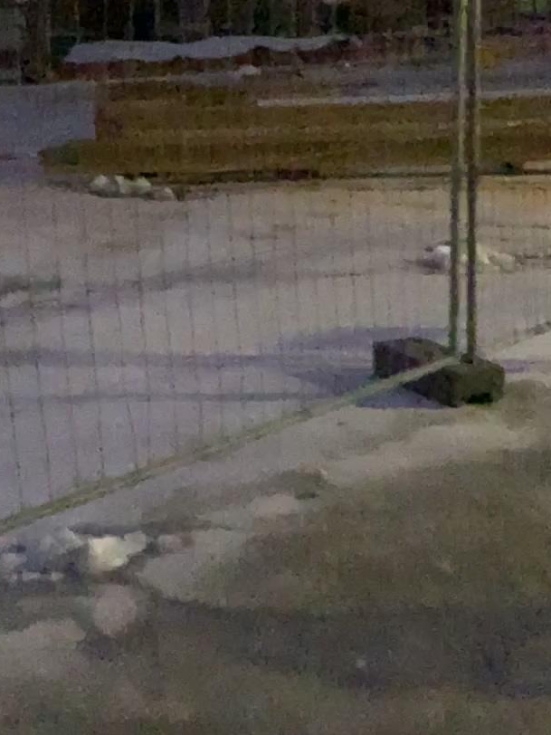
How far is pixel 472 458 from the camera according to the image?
4.75m

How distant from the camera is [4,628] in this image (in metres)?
3.62

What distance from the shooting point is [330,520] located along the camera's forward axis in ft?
14.1

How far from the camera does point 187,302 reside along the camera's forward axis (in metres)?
4.42

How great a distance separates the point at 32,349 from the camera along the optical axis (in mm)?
3997

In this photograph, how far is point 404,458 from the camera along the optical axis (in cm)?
475

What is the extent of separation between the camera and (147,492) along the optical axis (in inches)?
176

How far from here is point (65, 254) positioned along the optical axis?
4.04 metres

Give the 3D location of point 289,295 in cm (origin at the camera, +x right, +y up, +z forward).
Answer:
(5, 23, 469)

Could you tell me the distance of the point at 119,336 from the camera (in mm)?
4245
